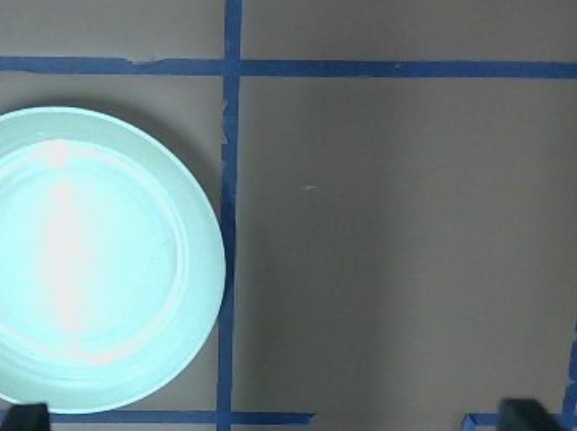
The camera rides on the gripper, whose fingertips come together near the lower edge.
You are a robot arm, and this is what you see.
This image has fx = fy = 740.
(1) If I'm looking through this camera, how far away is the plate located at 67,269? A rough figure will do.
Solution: The range from the camera to the plate located at 67,269 is 474 millimeters.
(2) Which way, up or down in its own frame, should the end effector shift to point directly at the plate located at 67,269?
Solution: In the tool frame, pointing straight at the plate located at 67,269 requires the gripper to move down.
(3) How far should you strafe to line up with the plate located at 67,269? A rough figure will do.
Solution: The left/right displacement of the plate located at 67,269 relative to the tool tip is 115 millimeters left.
